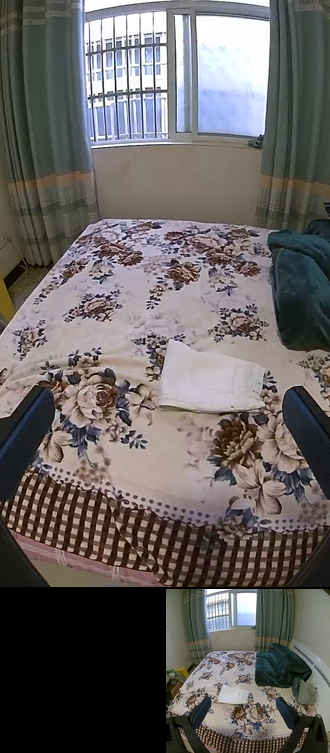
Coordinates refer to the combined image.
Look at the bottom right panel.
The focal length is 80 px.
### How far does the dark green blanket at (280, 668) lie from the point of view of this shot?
35.1 in

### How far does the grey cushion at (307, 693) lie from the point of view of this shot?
27.0 in

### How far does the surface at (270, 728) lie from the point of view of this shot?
20.3 in

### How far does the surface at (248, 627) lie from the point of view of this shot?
64.3 in

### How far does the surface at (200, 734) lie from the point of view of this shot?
15.7 in

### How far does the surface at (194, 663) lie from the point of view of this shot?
79.7 in

